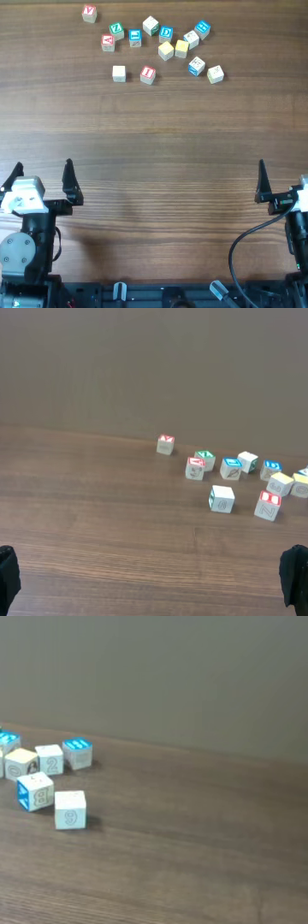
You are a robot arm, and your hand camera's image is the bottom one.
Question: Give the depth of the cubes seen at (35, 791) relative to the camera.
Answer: approx. 43.0 centimeters

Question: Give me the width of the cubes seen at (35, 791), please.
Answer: approx. 4.0 centimeters

